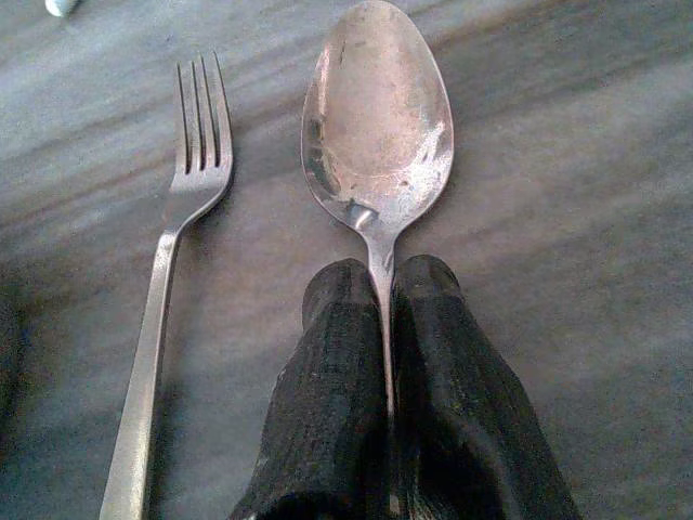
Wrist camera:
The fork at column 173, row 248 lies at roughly 11.5 centimeters from the camera.
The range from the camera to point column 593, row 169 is 9.7 centimeters.
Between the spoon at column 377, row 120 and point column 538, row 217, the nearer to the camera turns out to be point column 538, row 217.
